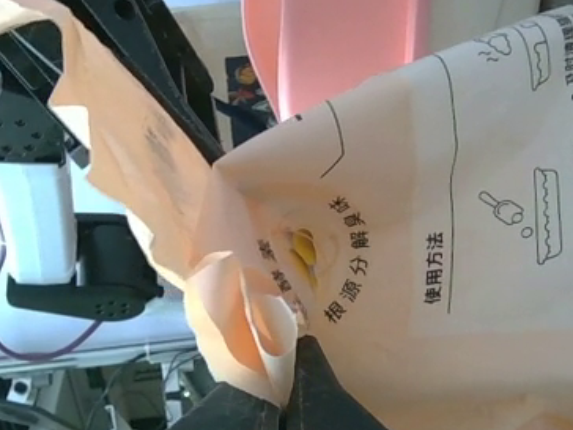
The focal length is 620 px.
the spot at pixel column 520, row 111 range from camera = 0.161 meters
proximity winner the spot at pixel column 290, row 203 vs the spot at pixel column 425, row 21 = The spot at pixel column 290, row 203
foreground pick, the spot at pixel column 570, row 263 vs the spot at pixel column 43, row 161 = The spot at pixel column 570, row 263
sensor-to-spot at pixel column 540, row 318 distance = 0.148 meters
the spot at pixel column 380, row 139 z distance from camera = 0.160 meters
